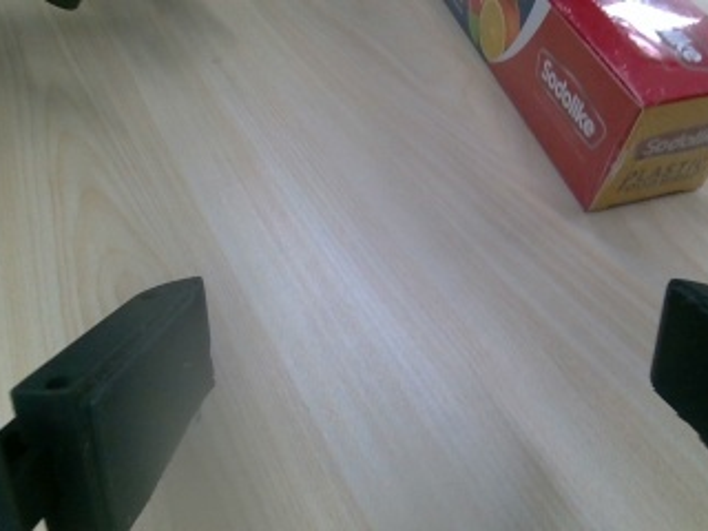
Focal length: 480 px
[request] Is point column 147, row 116 or point column 133, row 403 the nearer one?
[reply] point column 133, row 403
[request] Where along the depth axis is point column 498, row 178, counting from the camera? (in centimeters)
[reply] 19.6
[request] Is the camera more than 30 cm away from point column 600, row 153?
[reply] no
[request] What is the direct line distance between point column 147, row 116 and point column 133, row 403? (in centimeters)
[reply] 19.6
[request] Distance of point column 237, row 87 from the lens? (in centimeters)
[reply] 24.1
[request] Point column 142, row 419 — depth? (in centimeters)
[reply] 7.2
[request] How far from the camera would you say point column 472, row 65 is? (in centimeters)
[reply] 24.2
[request] If you measured straight from point column 237, row 87 to point column 142, row 419 with a ruler, what would you get? (in centimeters)
[reply] 20.3
